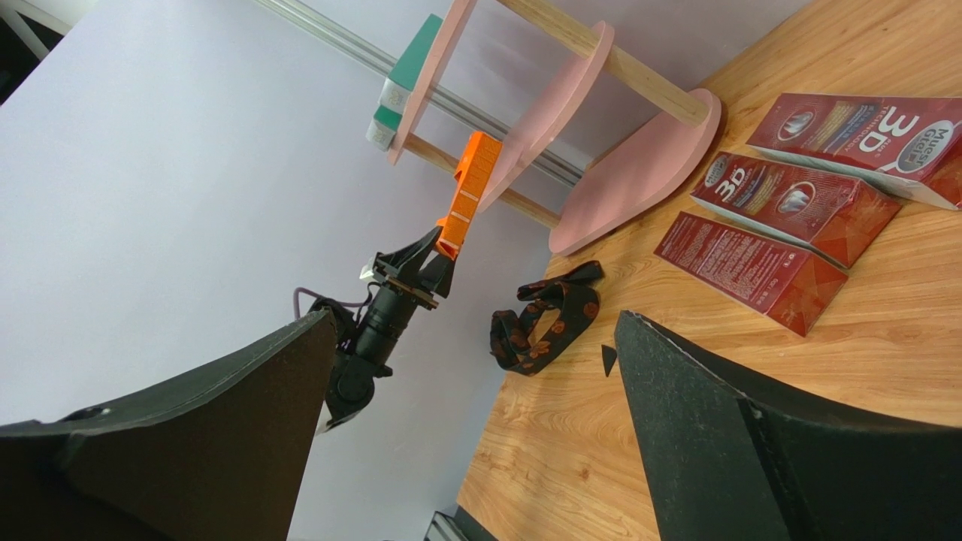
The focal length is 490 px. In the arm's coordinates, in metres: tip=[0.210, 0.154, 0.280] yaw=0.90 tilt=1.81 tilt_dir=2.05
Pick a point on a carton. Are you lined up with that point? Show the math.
Carton: pixel (772, 275)
Spot straight below the gripper: below the image
Offset right in the image ≈ 0.050 m
Offset up in the image ≈ 0.206 m
Image right, in the arm's axes = (cos(yaw), sin(yaw)) = (cos(0.90), sin(0.90)) = (0.622, 0.783)
Image up, in the arm's axes = (-sin(yaw), cos(yaw)) = (-0.783, 0.622)
Move = offset right × image right + offset up × image up = 0.050 × (0.622, 0.783) + 0.206 × (-0.783, 0.622) = (-0.130, 0.167) m
New position = tip + move = (0.210, 0.154) + (-0.130, 0.167) = (0.080, 0.321) m
Distance to move = √((-0.130)² + 0.167²) = 0.212 m
Lined up (within 0.02 m)? 0.212 ≥ 0.02, so no
